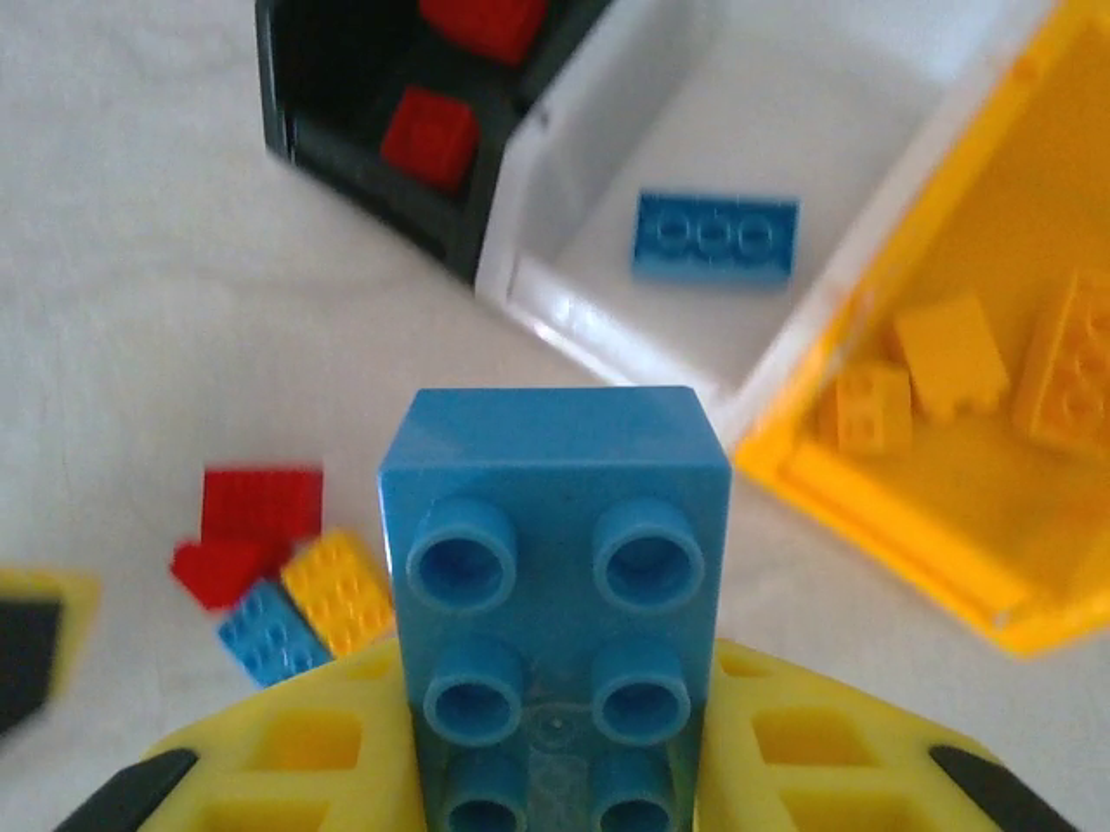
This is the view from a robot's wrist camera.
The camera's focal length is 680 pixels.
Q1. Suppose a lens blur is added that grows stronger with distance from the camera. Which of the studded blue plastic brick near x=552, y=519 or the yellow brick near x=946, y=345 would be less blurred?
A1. the studded blue plastic brick

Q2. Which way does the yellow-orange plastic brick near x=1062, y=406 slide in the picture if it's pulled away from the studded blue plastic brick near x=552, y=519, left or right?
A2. right

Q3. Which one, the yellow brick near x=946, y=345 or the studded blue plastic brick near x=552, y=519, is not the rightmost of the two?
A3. the studded blue plastic brick

